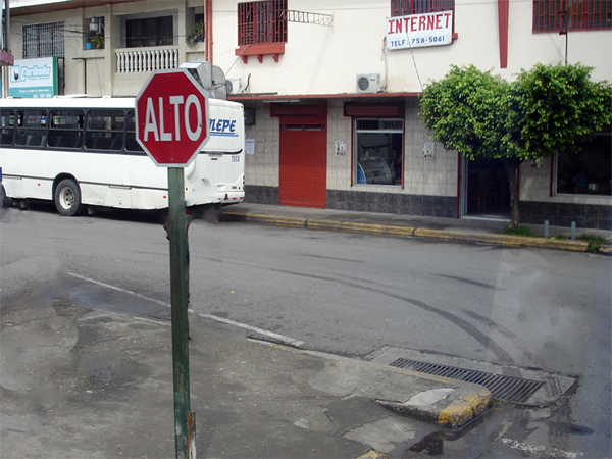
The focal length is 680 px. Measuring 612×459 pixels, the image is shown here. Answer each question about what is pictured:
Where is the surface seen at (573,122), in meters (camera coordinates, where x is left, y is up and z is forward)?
(-5.25, 2.09, 13.31)

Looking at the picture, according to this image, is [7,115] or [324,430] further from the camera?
[7,115]

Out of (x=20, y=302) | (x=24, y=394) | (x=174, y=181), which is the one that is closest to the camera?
(x=174, y=181)

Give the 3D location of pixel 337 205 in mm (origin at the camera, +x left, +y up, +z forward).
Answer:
(-879, 677, 19203)

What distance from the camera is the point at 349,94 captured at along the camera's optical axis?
57.4 feet

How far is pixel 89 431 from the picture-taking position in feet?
16.4

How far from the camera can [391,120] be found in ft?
59.7

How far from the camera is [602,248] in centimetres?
1323

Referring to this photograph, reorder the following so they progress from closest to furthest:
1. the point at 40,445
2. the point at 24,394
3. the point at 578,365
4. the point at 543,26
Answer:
the point at 40,445, the point at 24,394, the point at 578,365, the point at 543,26

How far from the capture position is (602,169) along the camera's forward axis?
15.4m

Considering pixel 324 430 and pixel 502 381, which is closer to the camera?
pixel 324 430

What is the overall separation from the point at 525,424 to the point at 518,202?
11.3 metres

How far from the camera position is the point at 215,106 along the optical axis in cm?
1608

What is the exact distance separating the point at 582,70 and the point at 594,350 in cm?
759

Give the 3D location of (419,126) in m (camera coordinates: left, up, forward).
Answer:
(-2.94, 2.65, 17.55)

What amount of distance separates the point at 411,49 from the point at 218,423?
1385 cm

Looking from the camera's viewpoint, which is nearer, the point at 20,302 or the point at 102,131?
the point at 20,302

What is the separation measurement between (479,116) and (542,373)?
8437 mm

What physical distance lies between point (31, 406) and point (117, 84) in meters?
19.8

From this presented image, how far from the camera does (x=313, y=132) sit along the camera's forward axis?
763 inches

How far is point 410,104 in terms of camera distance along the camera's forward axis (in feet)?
57.8

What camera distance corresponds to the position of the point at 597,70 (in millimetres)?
14883

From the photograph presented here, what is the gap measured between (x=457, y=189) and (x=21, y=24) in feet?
60.4
